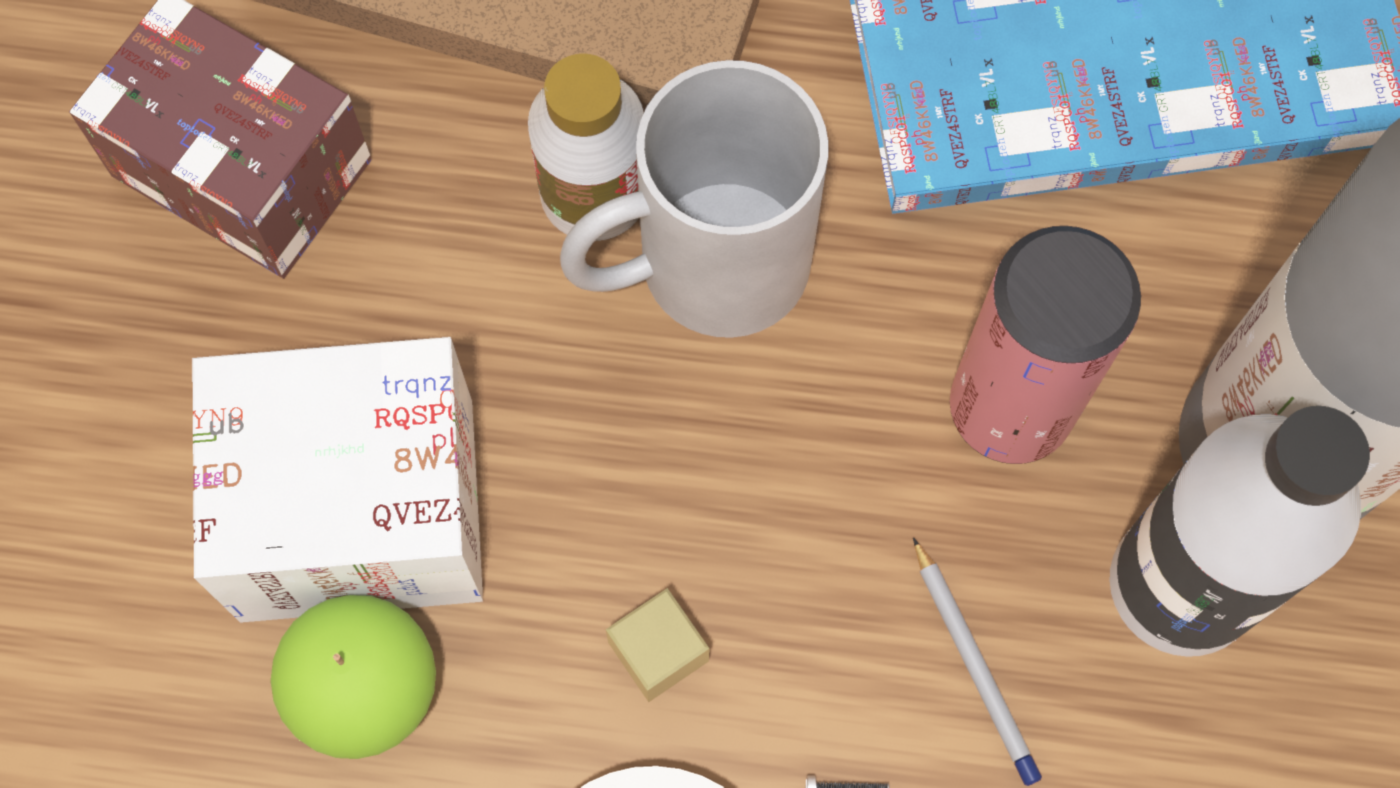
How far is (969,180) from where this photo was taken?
2.757 ft

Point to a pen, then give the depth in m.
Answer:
(977, 668), 0.783 m

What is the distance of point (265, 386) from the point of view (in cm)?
74.4

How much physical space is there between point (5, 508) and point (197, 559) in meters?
0.136

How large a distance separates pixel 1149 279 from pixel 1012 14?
13.2cm

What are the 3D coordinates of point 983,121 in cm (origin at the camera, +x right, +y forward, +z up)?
(12.3, 84.9, 11.8)

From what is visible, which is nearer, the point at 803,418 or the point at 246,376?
the point at 246,376

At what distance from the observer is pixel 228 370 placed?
0.746 meters

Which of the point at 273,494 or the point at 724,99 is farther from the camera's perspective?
the point at 724,99

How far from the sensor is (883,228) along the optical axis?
853 millimetres

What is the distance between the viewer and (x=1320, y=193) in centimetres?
85.9

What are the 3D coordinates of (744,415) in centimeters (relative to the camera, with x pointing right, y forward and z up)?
(1.9, 82.5, -0.9)

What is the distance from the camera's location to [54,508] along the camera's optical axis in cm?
81.1

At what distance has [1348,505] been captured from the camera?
25.89 inches

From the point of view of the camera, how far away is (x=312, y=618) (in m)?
0.745

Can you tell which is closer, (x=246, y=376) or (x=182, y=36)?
(x=246, y=376)

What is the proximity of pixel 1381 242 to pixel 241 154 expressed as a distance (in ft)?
1.452

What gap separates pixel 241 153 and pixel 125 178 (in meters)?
0.082
